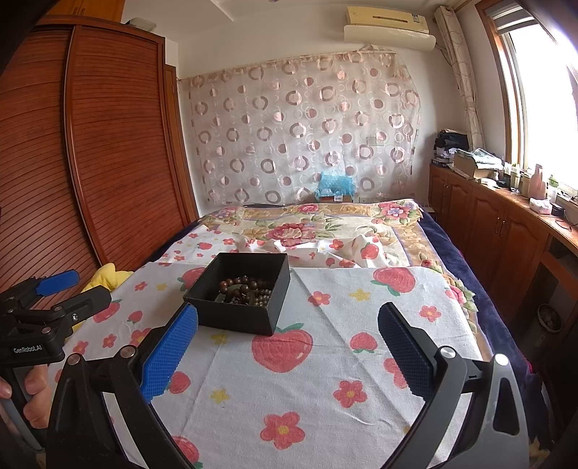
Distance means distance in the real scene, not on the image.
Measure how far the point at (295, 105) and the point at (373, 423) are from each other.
roughly 2157 mm
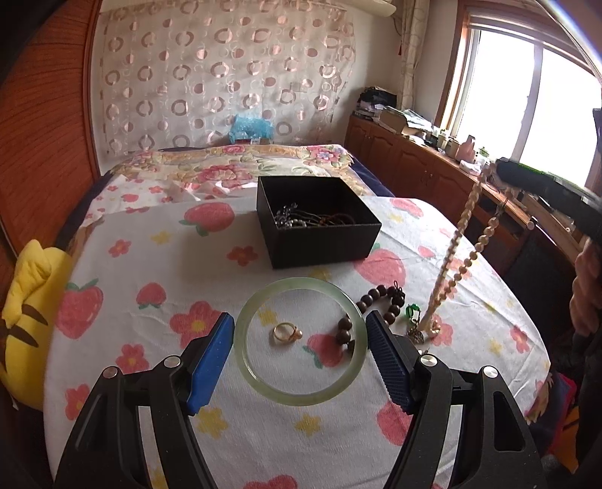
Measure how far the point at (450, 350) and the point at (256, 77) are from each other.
roughly 2141 mm
